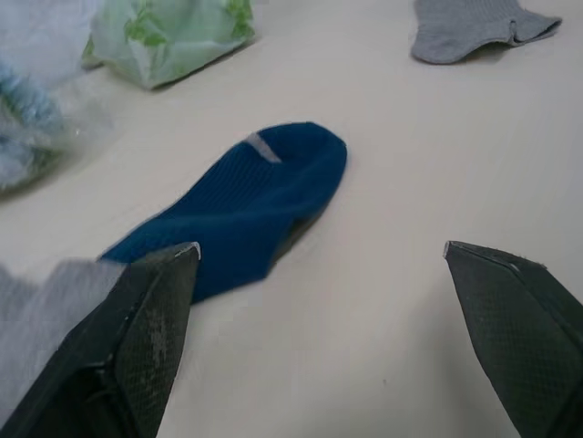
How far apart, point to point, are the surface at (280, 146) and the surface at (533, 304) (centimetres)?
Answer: roughly 17.0 centimetres
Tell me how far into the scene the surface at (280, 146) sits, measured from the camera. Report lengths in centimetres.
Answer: 21.8 centimetres or so.
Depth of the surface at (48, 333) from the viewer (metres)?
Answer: Roughly 0.127 metres from the viewpoint.
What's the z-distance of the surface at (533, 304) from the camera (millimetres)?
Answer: Approximately 66 millimetres.
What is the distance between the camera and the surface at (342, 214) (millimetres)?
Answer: 175 millimetres from the camera.
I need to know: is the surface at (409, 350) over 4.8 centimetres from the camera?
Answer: yes
